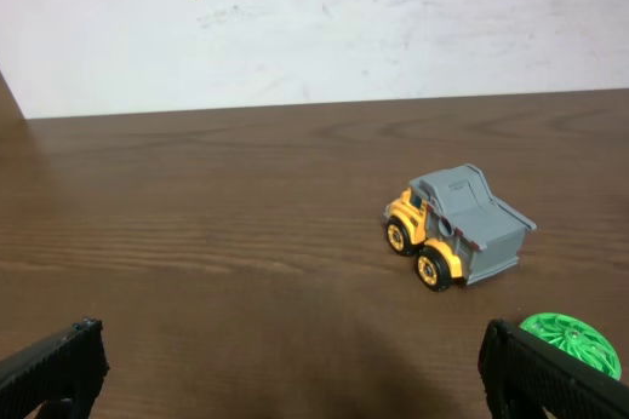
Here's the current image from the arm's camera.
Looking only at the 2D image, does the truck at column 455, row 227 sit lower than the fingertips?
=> No.
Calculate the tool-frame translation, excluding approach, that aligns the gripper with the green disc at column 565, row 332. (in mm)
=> Move the gripper 166 mm right and 99 mm down.
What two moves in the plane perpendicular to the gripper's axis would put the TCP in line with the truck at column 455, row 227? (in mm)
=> The sideways and vertical offset from the gripper's axis to the truck at column 455, row 227 is 115 mm right and 60 mm down.
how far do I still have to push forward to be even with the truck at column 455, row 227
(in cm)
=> Still 16 cm.
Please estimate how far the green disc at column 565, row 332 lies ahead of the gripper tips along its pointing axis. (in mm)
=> 103 mm.
